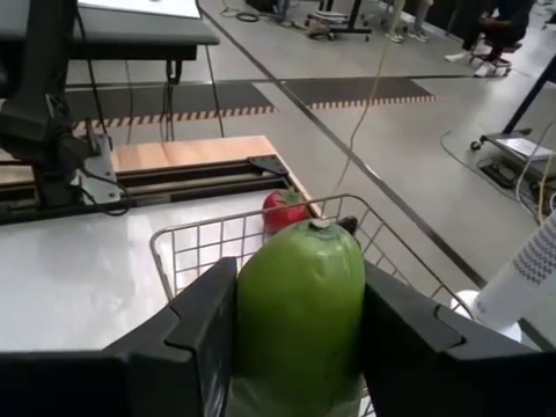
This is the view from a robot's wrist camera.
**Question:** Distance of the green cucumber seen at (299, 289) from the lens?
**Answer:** 0.09 metres.

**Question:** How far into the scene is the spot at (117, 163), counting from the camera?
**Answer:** 0.67 metres.

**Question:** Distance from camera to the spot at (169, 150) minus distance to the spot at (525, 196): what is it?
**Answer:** -1.95 metres.

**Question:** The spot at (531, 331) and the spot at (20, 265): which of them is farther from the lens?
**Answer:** The spot at (531, 331).

